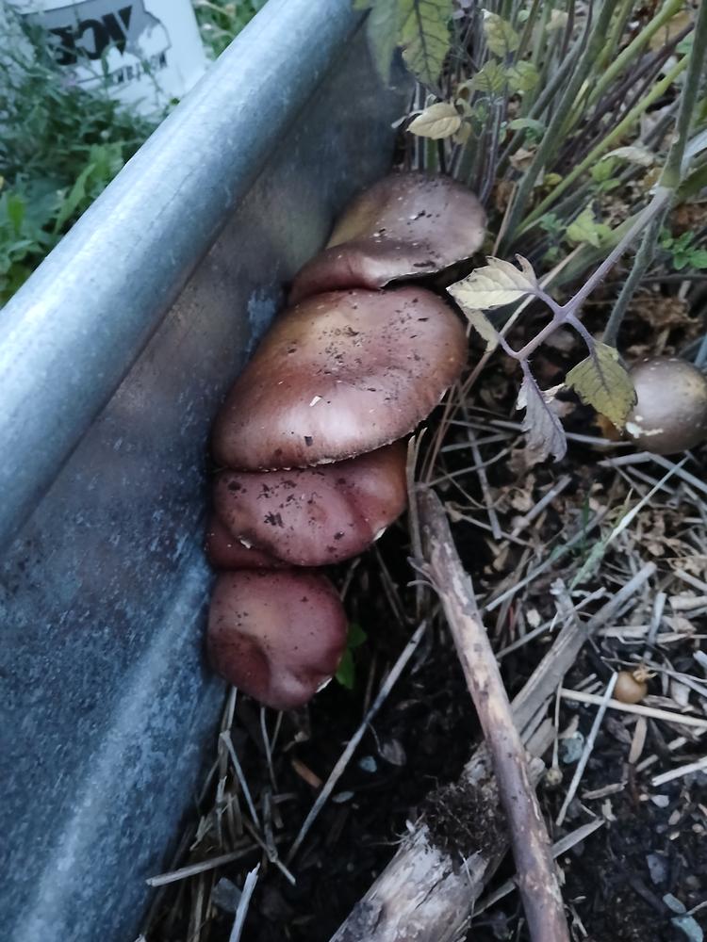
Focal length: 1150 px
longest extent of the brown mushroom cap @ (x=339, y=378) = 128 mm
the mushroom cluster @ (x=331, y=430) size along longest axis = 261 mm
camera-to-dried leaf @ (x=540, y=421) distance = 469 mm
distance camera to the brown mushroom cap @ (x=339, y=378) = 525 mm
